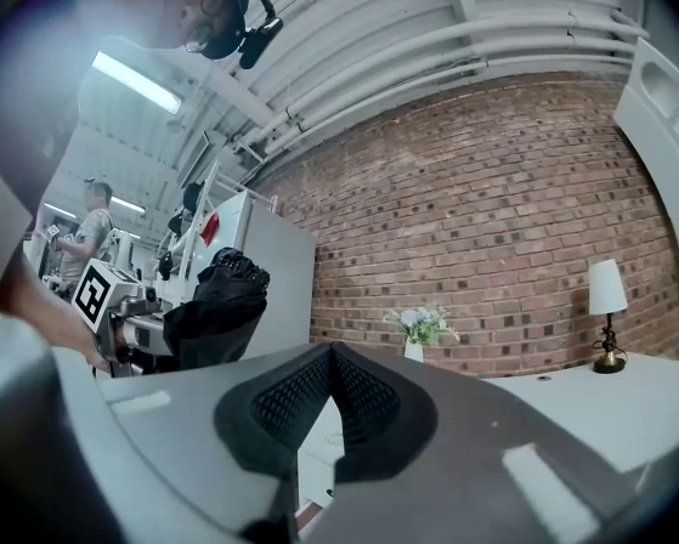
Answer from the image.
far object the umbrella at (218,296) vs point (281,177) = Point (281,177).
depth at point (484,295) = 67.8 cm.
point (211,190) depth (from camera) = 112.7 cm.
